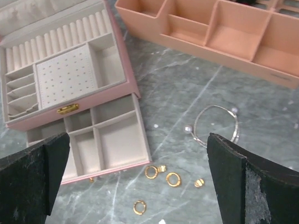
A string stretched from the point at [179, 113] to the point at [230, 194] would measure three hundred twenty millimetres.
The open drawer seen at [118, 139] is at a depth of four hundred thirty millimetres.
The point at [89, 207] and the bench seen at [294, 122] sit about three hundred sixty-nine millimetres from each other.
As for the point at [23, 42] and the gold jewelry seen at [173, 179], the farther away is the point at [23, 42].
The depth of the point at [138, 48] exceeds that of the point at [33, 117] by eighty millimetres.
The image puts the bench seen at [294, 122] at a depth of three hundred eighty-four millimetres.
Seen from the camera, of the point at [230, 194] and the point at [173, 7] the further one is the point at [173, 7].
